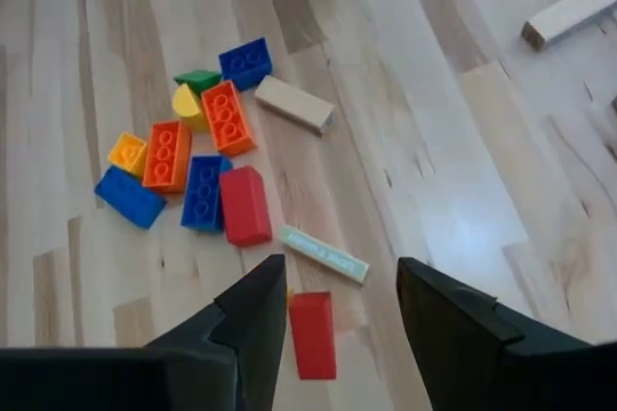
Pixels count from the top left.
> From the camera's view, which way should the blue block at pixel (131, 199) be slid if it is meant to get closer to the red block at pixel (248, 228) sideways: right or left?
Right
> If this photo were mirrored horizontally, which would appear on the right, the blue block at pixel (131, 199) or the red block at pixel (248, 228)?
The blue block
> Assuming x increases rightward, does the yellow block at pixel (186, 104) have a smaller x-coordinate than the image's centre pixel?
Yes
